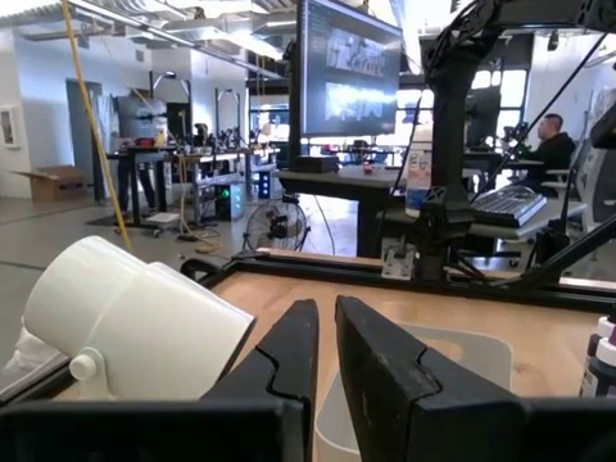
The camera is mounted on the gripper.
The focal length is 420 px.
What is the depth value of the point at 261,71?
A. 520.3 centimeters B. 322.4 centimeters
A.

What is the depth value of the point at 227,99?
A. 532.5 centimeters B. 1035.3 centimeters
A.

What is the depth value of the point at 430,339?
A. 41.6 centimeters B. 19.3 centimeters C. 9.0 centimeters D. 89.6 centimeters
A.

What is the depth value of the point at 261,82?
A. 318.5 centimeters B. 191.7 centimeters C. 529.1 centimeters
C.

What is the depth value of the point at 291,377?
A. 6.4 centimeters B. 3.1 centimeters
A.

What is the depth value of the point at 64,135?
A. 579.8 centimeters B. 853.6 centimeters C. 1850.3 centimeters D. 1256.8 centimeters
A.

